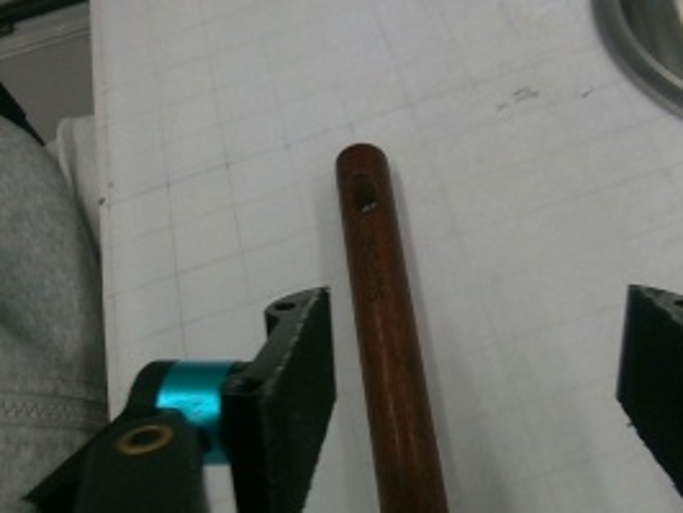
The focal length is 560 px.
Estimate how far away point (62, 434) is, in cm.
22.4
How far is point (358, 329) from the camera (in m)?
0.161
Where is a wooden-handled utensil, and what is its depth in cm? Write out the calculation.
Location: (389, 373)
Edges: (362, 384), (425, 374)
Span in the image = sqrt((425 - 362)^2 + (384 - 374)^2) = 64 px
Physical span: about 1.8 cm
Depth = focal length * physical span / span in the image = 560 * 1.8 / 64 = 15.8 cm
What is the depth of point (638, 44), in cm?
19.4
